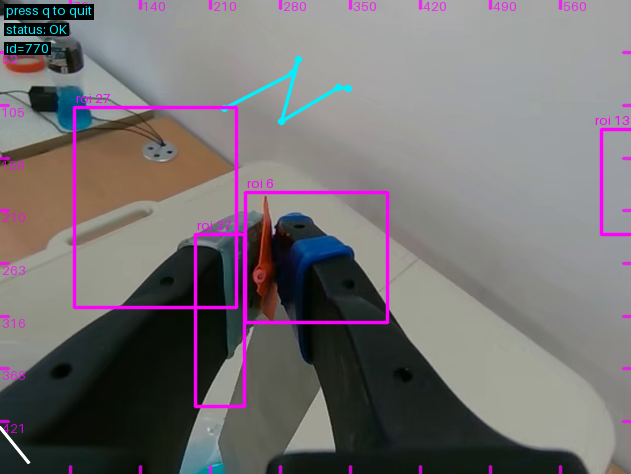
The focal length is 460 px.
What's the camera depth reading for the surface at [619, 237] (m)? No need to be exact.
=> 0.55 metres
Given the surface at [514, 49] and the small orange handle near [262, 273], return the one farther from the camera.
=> the surface at [514, 49]
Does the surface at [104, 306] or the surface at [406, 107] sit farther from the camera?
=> the surface at [406, 107]
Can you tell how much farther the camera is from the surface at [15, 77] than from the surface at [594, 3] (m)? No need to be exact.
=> 0.60 metres
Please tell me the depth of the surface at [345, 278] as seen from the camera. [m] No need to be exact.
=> 0.09 metres
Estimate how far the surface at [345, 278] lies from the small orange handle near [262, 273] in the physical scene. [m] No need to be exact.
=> 0.03 metres
